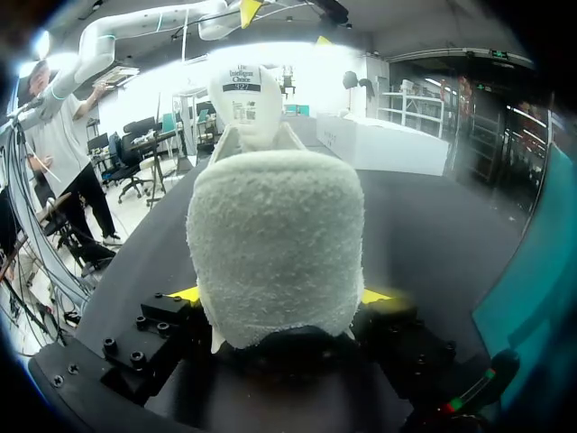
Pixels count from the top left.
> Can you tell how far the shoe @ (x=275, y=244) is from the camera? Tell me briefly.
The distance from the camera to the shoe @ (x=275, y=244) is 5.3 centimetres.
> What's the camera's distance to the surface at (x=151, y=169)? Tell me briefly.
From where the picture was taken, the surface at (x=151, y=169) is about 217.3 centimetres away.
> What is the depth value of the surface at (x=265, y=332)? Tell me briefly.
The distance from the camera to the surface at (x=265, y=332) is 6.1 centimetres.
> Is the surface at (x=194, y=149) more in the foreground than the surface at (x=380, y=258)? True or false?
False
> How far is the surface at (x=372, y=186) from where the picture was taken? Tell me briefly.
The z-distance from the camera to the surface at (x=372, y=186) is 29.9 centimetres.
